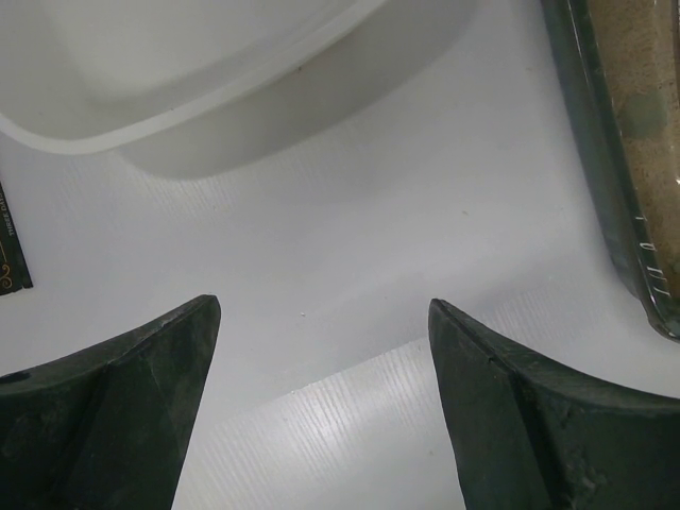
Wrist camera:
By how much does the camera's distance to point <386, 472> exceed its distance to point <533, 428>?
(A) 461 millimetres
(B) 248 millimetres

B

Say the depth of point <116, 488>.
(A) 61 millimetres
(B) 87 millimetres
(C) 126 millimetres

B

How far does the camera sit from point <496, 239>?
(A) 304 millimetres
(B) 195 millimetres
(C) 474 millimetres
(D) 739 millimetres

A

Checking: how far is point <386, 472> from point <116, 488>?
(A) 451 millimetres
(B) 175 millimetres
(C) 281 millimetres
(D) 725 millimetres

C

What's nearer the camera in this picture, point <26, 113> or point <425, 427>?
(A) point <26, 113>
(B) point <425, 427>

A

